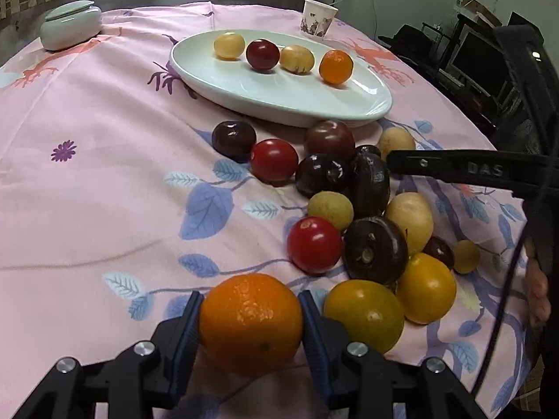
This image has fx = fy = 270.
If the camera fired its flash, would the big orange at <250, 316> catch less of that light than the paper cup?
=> no
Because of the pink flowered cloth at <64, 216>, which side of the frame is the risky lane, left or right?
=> left
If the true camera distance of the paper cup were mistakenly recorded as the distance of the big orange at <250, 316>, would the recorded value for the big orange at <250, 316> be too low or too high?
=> too high
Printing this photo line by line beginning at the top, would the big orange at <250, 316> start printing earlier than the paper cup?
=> no
